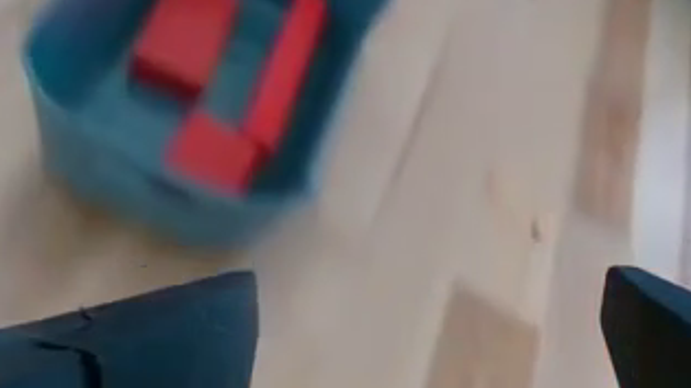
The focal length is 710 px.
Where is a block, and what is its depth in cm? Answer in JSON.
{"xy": [185, 36], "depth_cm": 29.7}
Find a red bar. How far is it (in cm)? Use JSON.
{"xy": [213, 152], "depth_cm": 25.9}
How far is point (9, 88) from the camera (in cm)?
27.1
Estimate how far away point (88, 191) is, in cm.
25.0
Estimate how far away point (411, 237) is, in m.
0.318
